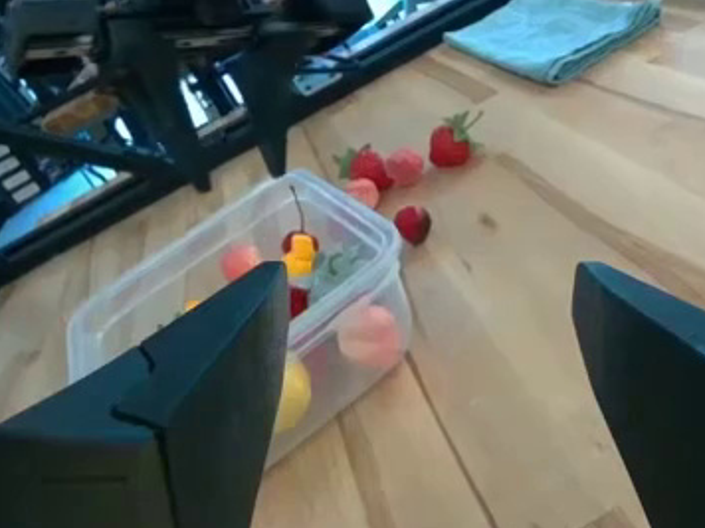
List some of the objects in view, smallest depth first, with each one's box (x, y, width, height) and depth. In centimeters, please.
1. clear plastic container: [67, 170, 345, 295], 30.2 cm
2. pink ball: [337, 305, 69, 65], 31.0 cm
3. red strawberry: [394, 206, 38, 39], 41.0 cm
4. red strawberry: [430, 111, 53, 57], 46.9 cm
5. pink ball: [345, 178, 35, 32], 47.8 cm
6. red strawberry: [335, 144, 59, 48], 49.8 cm

